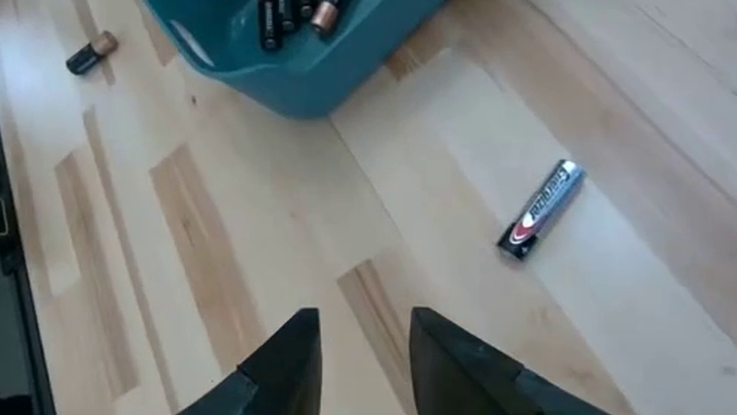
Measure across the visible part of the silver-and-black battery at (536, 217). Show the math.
Physical size ≈ 4.9 cm
Opposite edges: (508, 253), (577, 165)
Size in pixels = √((577 − 508)² + (253 − 165)²) = 112 px
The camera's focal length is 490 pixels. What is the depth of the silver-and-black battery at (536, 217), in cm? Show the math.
Distance = focal length × physical size / size in pixels = 490 × 4.9 / 112 = 21.4 cm
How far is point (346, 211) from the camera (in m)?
0.27
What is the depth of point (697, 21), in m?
0.21
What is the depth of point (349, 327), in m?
0.26
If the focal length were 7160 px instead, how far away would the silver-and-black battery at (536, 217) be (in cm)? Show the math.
Distance = focal length × physical size / size in pixels = 7160 × 4.9 / 112 = 313.2 cm
